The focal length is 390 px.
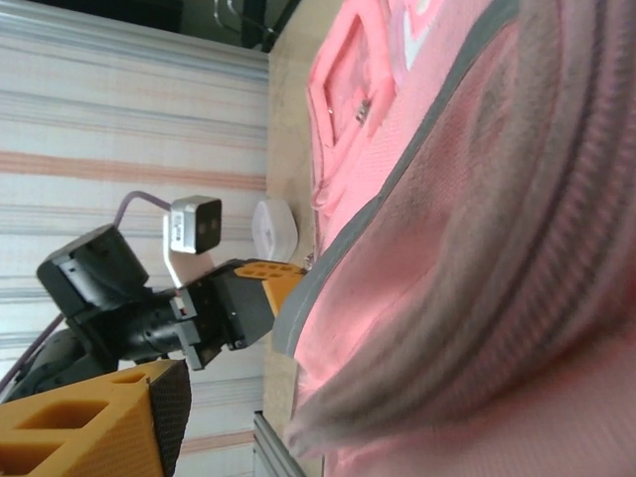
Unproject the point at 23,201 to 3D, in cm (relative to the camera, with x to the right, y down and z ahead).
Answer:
(-49.2, -5.9, 65.3)

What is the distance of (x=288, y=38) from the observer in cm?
66.4

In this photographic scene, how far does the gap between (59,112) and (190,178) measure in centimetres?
24.2

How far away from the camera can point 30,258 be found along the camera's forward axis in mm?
656

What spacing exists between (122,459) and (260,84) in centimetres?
83.4

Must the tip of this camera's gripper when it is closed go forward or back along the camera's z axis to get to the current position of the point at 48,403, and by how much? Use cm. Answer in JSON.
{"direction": "back", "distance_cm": 2.4}

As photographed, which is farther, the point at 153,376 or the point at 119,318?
the point at 119,318

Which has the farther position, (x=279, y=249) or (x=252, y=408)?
(x=252, y=408)

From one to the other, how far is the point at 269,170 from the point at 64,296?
1.543ft

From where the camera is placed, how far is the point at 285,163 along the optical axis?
2.149ft

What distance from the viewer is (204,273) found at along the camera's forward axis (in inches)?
13.01

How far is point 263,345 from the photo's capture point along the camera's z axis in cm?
81.3

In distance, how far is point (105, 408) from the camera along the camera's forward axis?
69mm

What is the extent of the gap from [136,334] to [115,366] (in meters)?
0.037

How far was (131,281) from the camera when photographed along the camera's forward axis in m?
0.335

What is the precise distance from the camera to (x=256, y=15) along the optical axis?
2550 mm

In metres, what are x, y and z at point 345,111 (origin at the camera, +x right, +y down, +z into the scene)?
(0.023, -0.095, 0.299)

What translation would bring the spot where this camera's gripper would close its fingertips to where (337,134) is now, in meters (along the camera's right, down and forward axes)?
(0.017, -0.114, 0.216)

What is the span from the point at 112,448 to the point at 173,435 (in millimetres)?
26

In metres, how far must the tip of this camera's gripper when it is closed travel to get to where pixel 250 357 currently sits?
0.753

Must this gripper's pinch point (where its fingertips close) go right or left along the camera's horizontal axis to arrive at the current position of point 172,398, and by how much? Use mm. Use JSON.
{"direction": "left", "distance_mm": 32}

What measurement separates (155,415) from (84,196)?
727mm

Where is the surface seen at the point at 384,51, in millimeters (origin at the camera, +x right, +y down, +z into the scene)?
(41, -111, 234)

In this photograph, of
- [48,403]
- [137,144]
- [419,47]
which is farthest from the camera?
[137,144]

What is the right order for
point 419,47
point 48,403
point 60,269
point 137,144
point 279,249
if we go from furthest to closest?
1. point 137,144
2. point 279,249
3. point 60,269
4. point 419,47
5. point 48,403

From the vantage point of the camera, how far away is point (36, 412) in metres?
0.067
